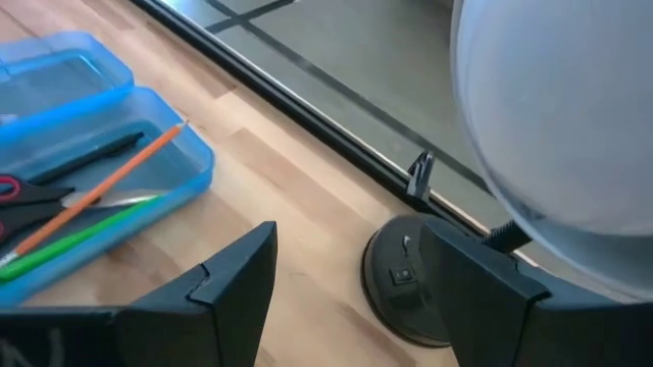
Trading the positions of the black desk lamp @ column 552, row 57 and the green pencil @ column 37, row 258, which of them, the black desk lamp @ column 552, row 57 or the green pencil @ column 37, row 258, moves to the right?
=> The green pencil.
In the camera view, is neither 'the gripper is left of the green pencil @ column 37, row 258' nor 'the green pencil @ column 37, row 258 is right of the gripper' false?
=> No.
